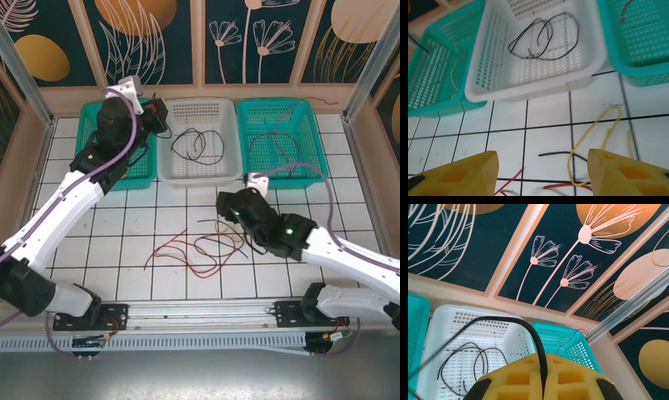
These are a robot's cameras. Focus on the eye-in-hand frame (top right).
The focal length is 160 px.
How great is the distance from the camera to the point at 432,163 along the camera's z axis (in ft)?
1.37

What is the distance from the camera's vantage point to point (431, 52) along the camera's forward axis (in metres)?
0.54

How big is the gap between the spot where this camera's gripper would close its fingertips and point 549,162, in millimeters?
219

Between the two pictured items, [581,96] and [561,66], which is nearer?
[581,96]

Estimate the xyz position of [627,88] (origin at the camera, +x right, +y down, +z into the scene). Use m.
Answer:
(0.164, -0.020, 0.293)

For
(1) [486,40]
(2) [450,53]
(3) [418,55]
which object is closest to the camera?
(1) [486,40]

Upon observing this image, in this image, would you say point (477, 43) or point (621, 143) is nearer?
point (621, 143)

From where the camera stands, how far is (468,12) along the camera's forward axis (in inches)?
19.87

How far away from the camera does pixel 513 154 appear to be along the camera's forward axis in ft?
1.09

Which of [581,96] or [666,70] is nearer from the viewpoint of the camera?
[666,70]

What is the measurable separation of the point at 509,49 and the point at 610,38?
29.9 cm

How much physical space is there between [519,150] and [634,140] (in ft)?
0.69

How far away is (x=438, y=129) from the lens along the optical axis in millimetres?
466

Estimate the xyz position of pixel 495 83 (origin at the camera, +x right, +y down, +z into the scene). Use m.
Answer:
(-0.100, -0.039, 0.377)

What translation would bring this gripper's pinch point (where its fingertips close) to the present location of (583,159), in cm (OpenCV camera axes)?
(7.4, 6.8, 18.1)

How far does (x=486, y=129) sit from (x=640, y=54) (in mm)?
368

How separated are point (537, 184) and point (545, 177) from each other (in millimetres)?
20

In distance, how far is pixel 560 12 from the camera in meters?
0.45

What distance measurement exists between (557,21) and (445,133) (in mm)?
437

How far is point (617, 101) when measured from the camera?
0.955 feet

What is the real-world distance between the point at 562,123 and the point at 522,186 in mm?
139

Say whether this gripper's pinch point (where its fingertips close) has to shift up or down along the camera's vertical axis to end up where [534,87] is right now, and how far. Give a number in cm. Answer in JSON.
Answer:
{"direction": "up", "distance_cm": 5.4}

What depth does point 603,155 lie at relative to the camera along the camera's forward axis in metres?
0.08

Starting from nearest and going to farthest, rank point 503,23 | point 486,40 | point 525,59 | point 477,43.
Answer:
point 477,43 < point 486,40 < point 525,59 < point 503,23

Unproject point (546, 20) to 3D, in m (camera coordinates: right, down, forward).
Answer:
(0.023, -0.225, 0.460)

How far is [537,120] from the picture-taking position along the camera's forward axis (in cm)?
34.3

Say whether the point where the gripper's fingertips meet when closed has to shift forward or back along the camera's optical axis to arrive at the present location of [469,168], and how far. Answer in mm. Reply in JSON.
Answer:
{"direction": "back", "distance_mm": 22}
